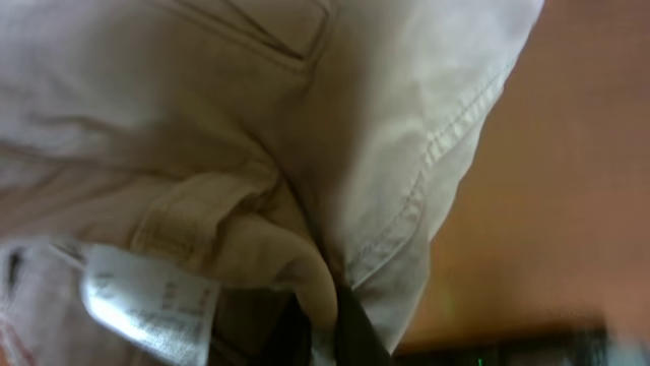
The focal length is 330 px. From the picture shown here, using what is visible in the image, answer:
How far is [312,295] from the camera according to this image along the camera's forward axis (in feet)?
0.264

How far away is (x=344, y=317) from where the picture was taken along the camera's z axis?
7.0 centimetres

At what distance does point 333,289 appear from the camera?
3.32 inches

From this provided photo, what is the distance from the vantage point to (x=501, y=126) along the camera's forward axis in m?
0.206

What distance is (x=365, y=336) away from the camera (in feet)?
0.207

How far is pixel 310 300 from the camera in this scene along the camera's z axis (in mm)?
79

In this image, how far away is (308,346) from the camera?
0.065 metres
